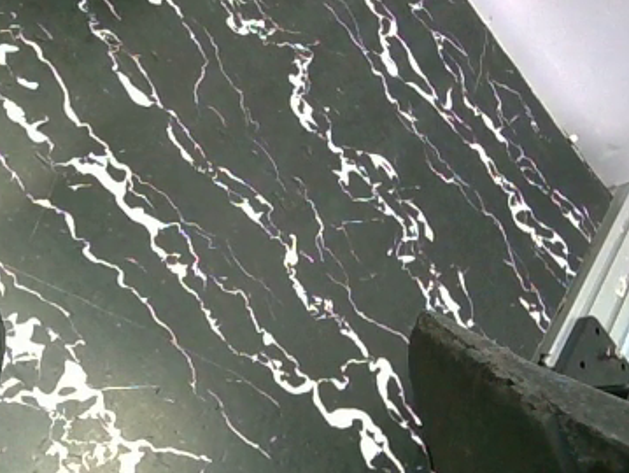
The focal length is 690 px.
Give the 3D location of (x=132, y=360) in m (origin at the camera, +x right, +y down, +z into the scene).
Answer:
(-0.096, 0.065, 0.352)

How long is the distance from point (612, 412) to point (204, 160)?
342 millimetres

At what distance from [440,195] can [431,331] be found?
411mm

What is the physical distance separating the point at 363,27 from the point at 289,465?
1.076 ft

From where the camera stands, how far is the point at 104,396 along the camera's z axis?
338 millimetres

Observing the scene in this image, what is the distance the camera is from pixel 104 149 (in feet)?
1.226

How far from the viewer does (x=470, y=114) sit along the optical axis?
1.939 feet

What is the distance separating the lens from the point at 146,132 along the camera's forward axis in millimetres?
393

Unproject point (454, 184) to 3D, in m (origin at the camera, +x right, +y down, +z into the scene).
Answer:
(0.106, -0.040, 0.554)

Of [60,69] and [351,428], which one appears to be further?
[351,428]

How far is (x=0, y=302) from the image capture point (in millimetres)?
317

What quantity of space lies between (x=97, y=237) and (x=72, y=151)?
4.9 centimetres

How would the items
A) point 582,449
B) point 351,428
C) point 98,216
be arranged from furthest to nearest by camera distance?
point 351,428, point 98,216, point 582,449

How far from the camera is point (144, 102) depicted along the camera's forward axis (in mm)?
398

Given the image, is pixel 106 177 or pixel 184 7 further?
pixel 184 7

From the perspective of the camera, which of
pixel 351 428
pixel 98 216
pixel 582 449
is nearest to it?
pixel 582 449

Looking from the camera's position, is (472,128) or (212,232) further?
(472,128)

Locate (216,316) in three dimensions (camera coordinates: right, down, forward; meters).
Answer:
(-0.057, 0.046, 0.391)

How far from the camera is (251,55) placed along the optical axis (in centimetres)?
46.0

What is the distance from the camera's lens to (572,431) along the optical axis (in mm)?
88

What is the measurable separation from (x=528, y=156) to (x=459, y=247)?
0.139m

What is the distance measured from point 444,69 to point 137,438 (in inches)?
15.49

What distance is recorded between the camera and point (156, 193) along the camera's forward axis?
0.387 metres
